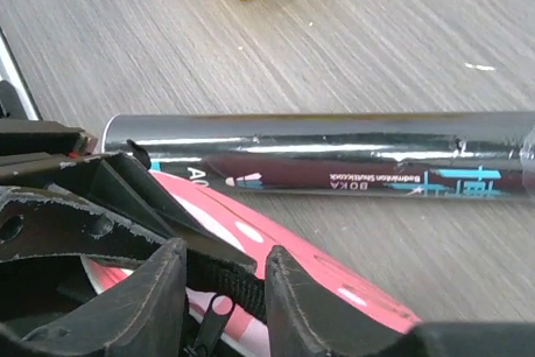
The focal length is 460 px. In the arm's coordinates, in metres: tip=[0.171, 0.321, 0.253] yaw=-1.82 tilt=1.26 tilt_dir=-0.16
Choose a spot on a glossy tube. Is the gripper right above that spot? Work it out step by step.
Glossy tube: at (492, 155)
Going straight down, the gripper lands at: (246, 275)
Error right in the image ≈ 0.141 m
Error up in the image ≈ 0.103 m
Image right, in the arm's axes = (cos(yaw), sin(yaw)) = (cos(-1.82), sin(-1.82)) = (-0.247, -0.969)
Image up, in the arm's axes = (-sin(yaw), cos(yaw)) = (0.969, -0.247)
Move = error right · image right + error up · image up = 0.141 · (-0.247, -0.969) + 0.103 · (0.969, -0.247) = (0.065, -0.162) m
New position = tip + move = (0.171, 0.321) + (0.065, -0.162) = (0.236, 0.159) m
Distance to move = √(0.065² + (-0.162)²) = 0.175 m
Lined up (within 0.02 m)? 0.175 ≥ 0.02, so no
